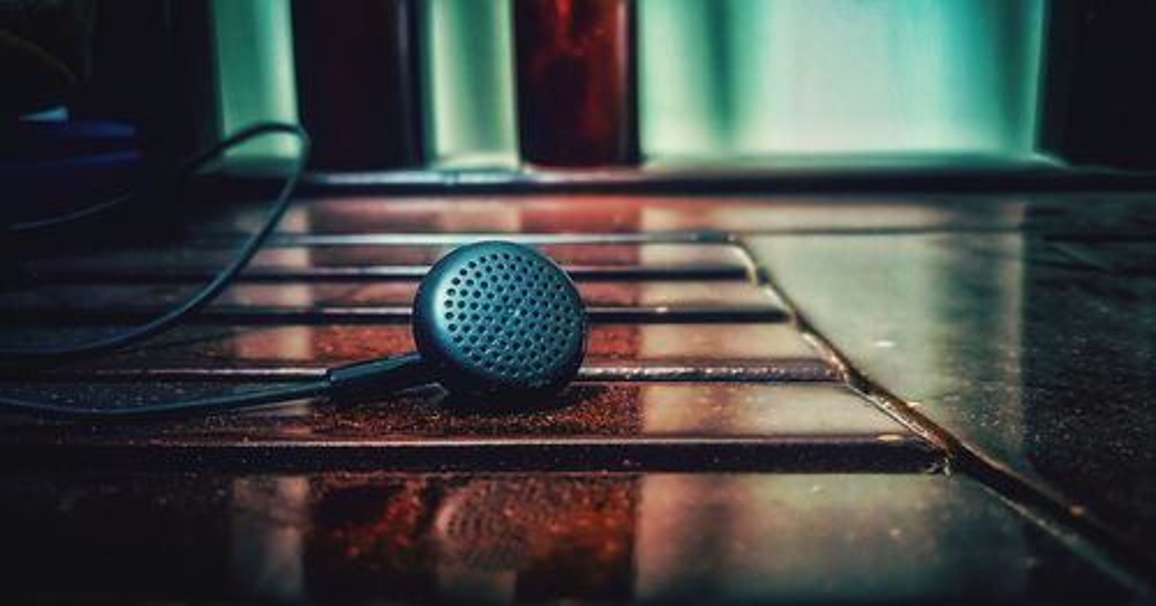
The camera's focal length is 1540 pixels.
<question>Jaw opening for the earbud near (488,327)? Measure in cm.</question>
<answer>~1.4 cm.</answer>
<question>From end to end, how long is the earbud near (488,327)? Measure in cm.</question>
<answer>~2.4 cm.</answer>
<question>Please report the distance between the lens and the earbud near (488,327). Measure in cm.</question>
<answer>~14.1 cm.</answer>
